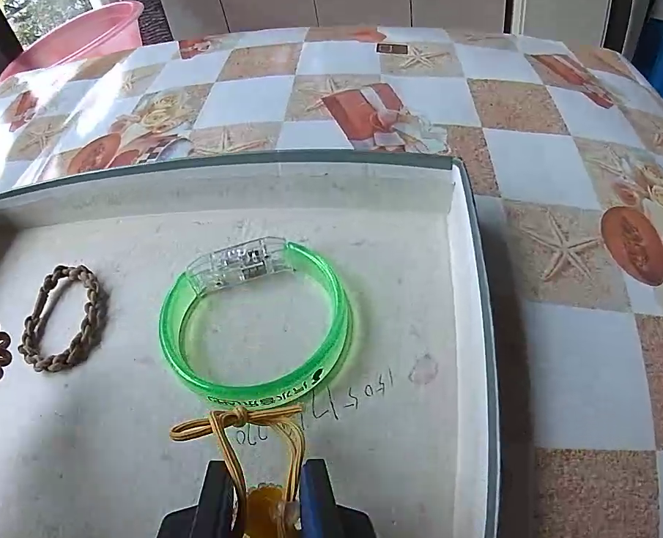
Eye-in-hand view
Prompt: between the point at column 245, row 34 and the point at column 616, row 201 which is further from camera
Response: point at column 245, row 34

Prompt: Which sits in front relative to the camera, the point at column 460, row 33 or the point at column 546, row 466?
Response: point at column 546, row 466

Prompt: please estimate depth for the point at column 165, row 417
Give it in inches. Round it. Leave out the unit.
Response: 6

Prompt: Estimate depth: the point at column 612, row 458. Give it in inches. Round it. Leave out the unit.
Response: 6

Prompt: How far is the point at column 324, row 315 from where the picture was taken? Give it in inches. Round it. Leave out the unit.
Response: 7

